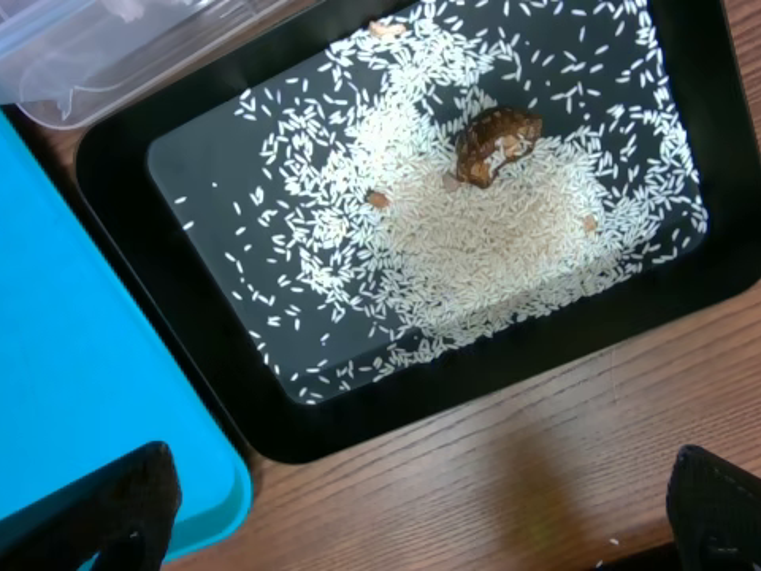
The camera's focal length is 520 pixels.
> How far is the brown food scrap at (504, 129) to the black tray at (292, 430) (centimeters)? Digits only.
19.5
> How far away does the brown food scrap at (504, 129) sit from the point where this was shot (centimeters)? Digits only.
22.4
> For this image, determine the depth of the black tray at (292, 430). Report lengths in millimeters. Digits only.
287
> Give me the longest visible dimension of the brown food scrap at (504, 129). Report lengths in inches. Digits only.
1.6
